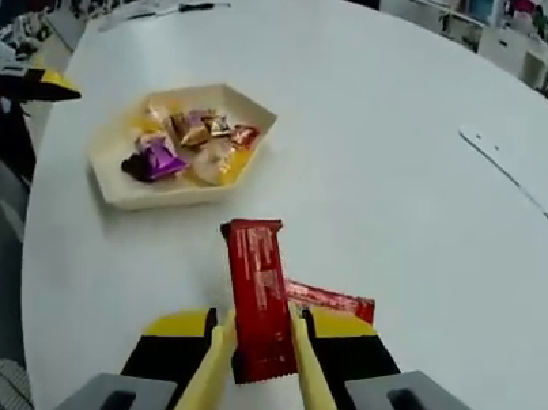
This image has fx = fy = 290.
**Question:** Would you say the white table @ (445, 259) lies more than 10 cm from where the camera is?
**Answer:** yes

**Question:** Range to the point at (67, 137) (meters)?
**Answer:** It's about 0.344 m away.

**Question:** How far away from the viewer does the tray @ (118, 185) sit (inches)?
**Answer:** Roughly 10.7 in.

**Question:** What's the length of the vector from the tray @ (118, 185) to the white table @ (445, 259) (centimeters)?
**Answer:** Straight line: 32.9 cm.

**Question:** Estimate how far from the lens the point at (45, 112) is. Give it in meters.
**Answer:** That's 2.174 m.

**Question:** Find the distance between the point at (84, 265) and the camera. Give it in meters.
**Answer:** Somewhere near 0.217 m.

